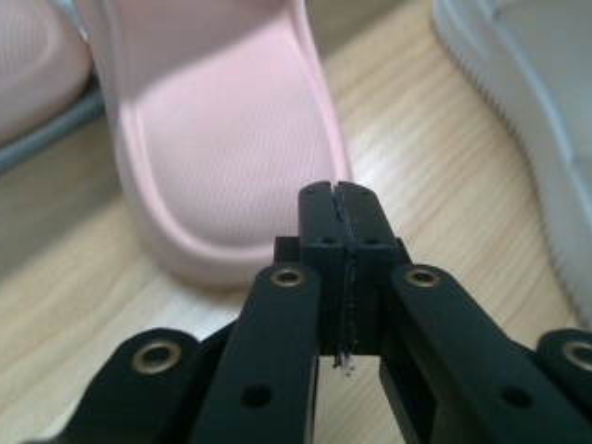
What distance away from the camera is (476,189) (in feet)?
0.601

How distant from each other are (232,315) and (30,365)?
70mm

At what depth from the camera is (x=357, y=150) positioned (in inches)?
7.44

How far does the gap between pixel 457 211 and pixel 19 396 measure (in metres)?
0.181

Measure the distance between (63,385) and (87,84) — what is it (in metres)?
0.128

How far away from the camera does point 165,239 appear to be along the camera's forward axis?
0.147 m

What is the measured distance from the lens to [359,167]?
0.185 metres

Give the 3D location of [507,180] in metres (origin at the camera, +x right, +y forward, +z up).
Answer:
(0.101, 0.187, 0.020)

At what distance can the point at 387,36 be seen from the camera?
0.749ft

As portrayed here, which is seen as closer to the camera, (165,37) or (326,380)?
(326,380)

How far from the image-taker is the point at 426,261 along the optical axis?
16.5cm

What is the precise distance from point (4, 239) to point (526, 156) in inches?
9.15

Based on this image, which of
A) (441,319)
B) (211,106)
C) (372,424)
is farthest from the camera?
(211,106)

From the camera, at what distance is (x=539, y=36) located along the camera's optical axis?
6.46 inches

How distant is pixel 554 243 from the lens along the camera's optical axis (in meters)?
0.167

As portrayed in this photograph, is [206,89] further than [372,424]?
Yes

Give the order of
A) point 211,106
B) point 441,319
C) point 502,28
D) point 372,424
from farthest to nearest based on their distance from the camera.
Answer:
point 502,28 > point 211,106 > point 372,424 > point 441,319

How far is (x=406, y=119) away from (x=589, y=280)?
0.349 ft

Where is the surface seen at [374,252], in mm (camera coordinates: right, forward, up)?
(16, 79, -6)

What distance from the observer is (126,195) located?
158 millimetres

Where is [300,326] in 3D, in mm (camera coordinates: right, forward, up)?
(1, 63, -16)

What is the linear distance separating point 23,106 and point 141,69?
4.8 centimetres

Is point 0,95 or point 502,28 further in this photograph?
point 502,28
